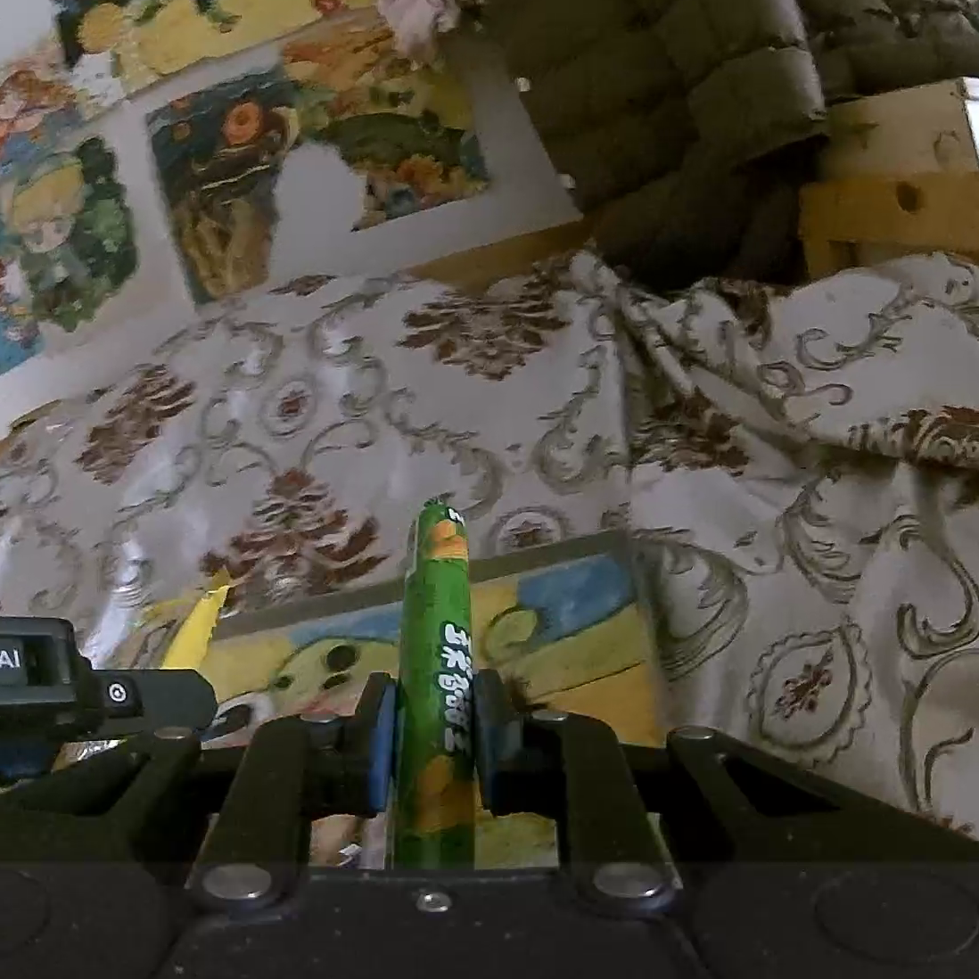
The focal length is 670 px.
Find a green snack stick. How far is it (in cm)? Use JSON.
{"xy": [433, 812], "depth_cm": 10.6}
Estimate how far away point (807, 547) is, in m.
0.292
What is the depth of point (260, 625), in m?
0.441
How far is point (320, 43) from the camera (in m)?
0.862
